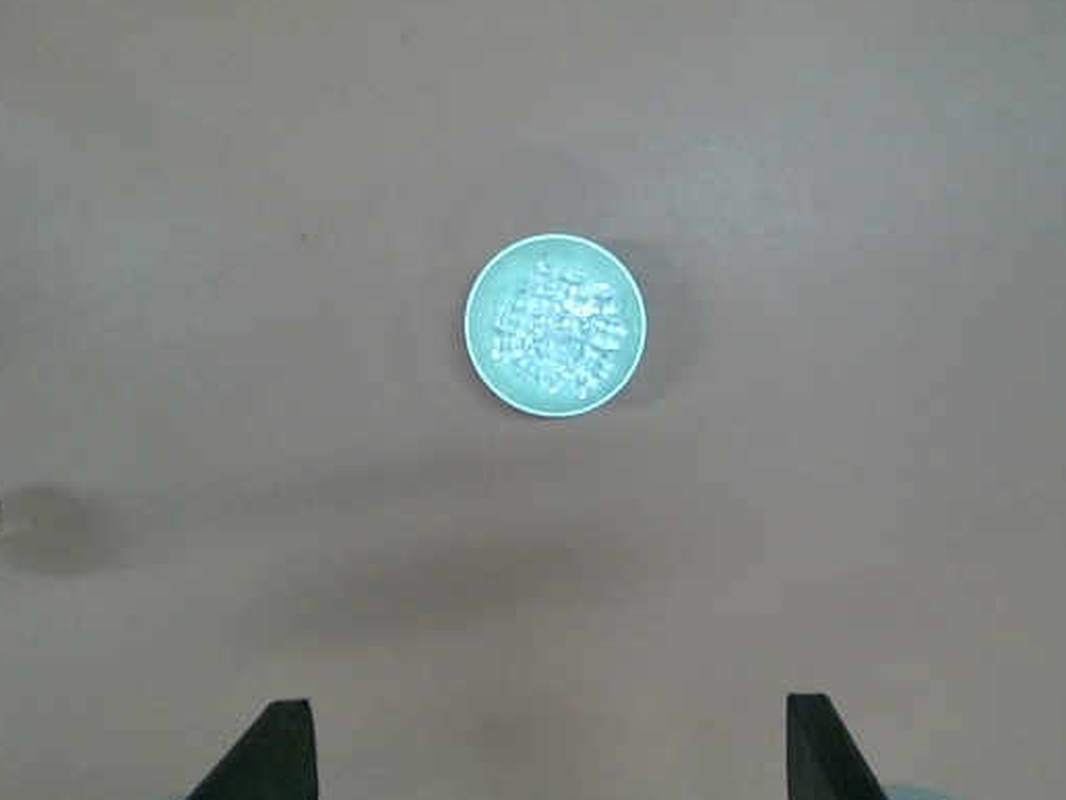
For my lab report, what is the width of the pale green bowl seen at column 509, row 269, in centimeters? 13.6 centimeters
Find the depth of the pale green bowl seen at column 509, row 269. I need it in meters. 0.607 meters
